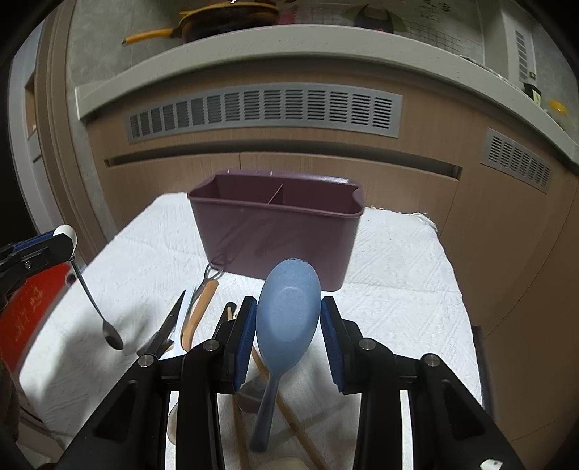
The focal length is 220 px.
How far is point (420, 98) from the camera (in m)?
0.268
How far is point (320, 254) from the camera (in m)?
0.225
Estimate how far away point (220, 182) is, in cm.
28.2
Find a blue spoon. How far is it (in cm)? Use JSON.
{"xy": [288, 306], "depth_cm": 10.8}
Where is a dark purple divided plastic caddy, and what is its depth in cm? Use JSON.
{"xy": [256, 219], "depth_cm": 21.8}
